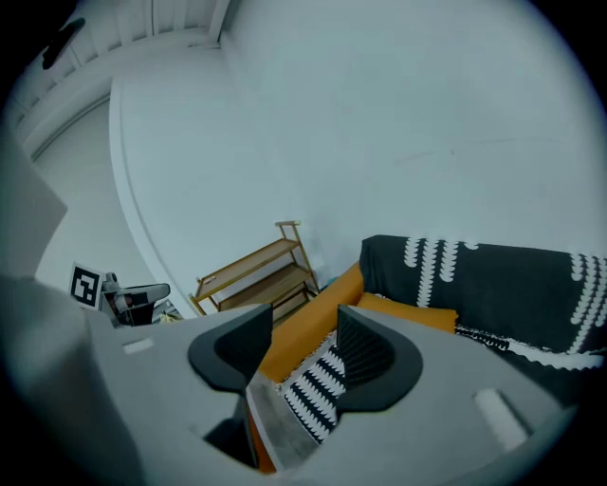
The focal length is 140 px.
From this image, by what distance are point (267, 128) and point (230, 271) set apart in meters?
0.986

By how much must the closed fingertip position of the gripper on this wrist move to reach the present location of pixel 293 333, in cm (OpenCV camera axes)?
(-2.6, 27.2, 32.8)

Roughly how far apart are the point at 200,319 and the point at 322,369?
1.774ft

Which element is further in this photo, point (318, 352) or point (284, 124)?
point (284, 124)

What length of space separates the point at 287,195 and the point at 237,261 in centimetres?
58.9

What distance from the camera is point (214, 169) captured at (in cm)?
80.6

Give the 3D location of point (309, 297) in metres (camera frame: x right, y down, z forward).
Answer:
(0.055, 0.517, 1.188)

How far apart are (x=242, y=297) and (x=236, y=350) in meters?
0.970

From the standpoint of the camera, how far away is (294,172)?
860 millimetres

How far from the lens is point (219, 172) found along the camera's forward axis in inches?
32.46

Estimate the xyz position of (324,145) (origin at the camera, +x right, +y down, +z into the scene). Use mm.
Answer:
(100, -431, 598)

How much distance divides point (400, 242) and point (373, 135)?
408mm

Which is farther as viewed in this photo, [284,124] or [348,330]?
[284,124]

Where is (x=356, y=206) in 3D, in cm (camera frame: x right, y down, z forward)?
(24.3, -14.5, 62.8)

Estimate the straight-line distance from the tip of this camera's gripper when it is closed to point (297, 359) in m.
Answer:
0.497

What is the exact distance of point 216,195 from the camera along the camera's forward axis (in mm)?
833

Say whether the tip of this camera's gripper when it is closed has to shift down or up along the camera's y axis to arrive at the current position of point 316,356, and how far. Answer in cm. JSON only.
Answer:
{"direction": "down", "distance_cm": 39.1}

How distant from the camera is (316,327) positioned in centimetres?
45.4

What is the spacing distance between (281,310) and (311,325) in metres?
0.772

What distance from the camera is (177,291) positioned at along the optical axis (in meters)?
0.726

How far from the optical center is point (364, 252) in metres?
0.610

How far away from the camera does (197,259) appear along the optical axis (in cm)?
80.0

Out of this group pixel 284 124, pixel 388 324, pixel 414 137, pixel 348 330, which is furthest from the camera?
pixel 284 124

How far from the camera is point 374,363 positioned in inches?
2.54

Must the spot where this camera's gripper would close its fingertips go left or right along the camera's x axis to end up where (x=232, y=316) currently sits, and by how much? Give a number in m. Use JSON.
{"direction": "left", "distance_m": 0.040}

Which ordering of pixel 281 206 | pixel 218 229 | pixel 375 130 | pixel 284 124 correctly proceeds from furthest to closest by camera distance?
pixel 281 206
pixel 218 229
pixel 284 124
pixel 375 130

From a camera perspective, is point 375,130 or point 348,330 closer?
point 348,330
